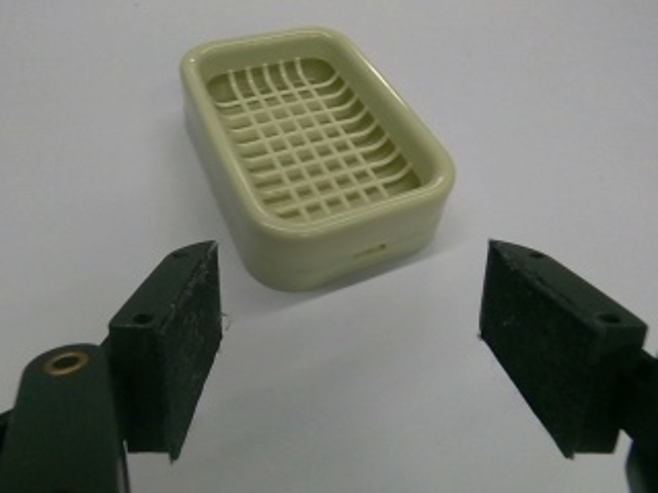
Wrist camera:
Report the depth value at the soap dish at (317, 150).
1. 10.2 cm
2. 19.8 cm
2.
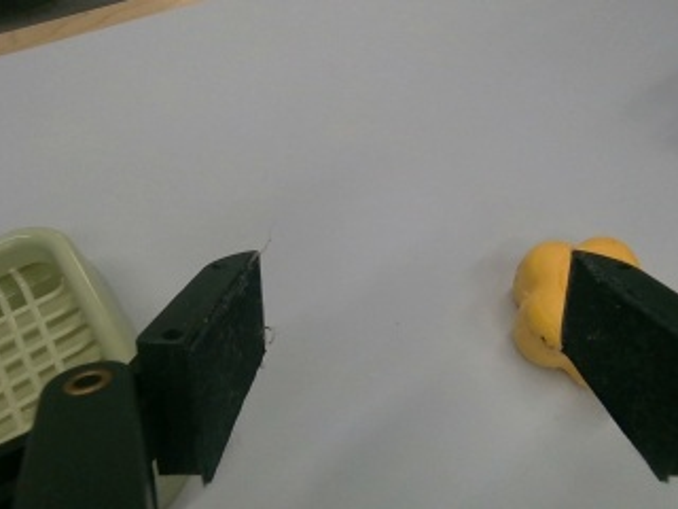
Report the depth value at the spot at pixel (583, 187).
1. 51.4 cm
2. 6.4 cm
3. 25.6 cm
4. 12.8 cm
3.
